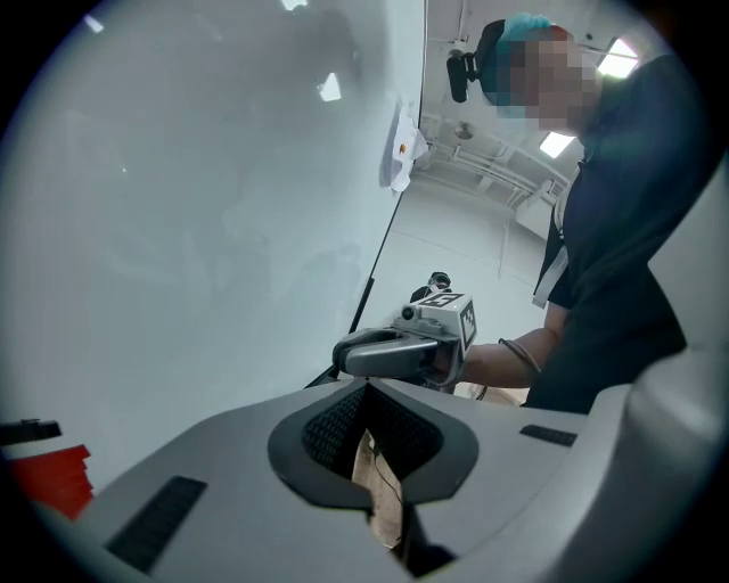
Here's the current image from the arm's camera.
What's the length of the vector from the point at <441, 153> to the point at <316, 331> (feet)?
8.1

Which lies at the greater depth: the point at <480, 281> or the point at <316, 399>?
point at <480, 281>

How far into the scene is the point at <427, 227>, counting from the camera (feet)?
7.0

How far is the point at <316, 331> from where the picture was taken (feet)?
1.0

Find the distance between the point at <441, 153> and the camera. (Unit: feet)
5.5

Could you estimate how far the point at <488, 153> is from the camera (feet)?
4.7

What's the camera's distance to the point at <486, 319> (feet)?
6.4

